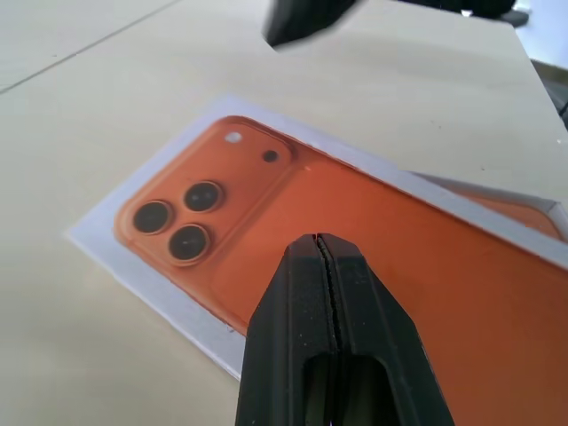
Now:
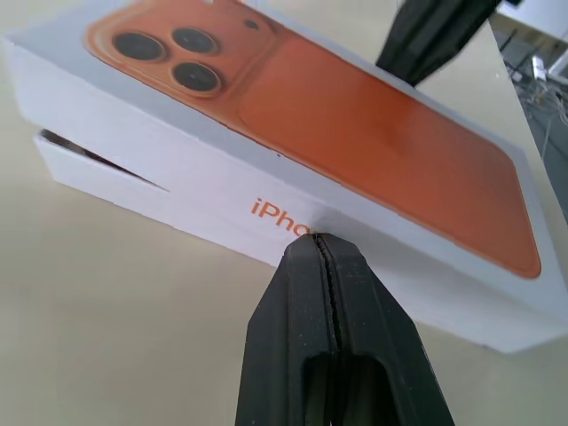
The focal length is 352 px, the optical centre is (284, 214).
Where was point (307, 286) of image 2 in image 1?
on the gripper
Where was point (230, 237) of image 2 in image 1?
hidden
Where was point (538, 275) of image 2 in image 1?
out of view
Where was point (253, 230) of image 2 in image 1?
hidden
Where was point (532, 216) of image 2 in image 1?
out of view
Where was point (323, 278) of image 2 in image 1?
on the gripper
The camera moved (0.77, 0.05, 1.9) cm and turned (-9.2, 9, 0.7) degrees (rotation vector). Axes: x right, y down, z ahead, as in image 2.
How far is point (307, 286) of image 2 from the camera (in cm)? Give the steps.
Same point in image 1: it moves with the camera, so can't triangulate
Estimated depth ≈ 6.8 cm
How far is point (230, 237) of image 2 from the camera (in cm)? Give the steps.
Same point in image 1: hidden, so can't triangulate
Estimated depth ≈ 11.8 cm
